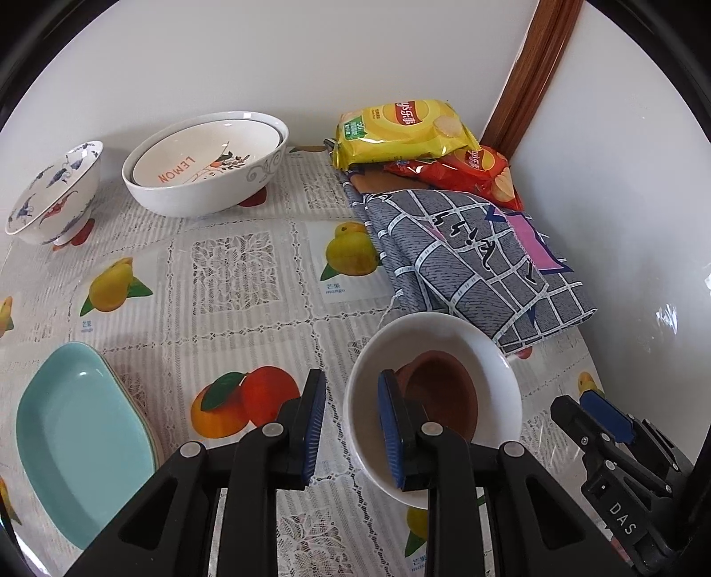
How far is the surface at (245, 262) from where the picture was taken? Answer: About 9.2 inches
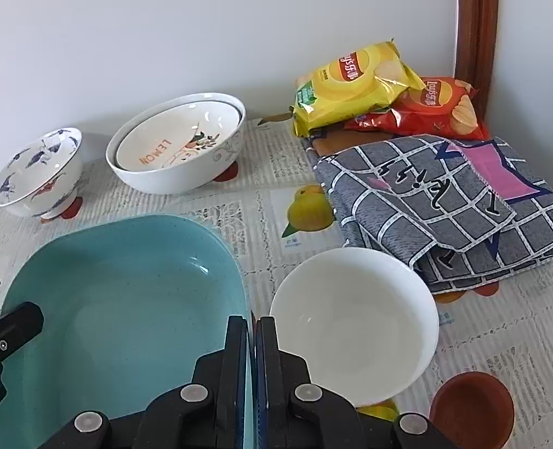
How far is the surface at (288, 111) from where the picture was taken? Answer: About 22.0 inches
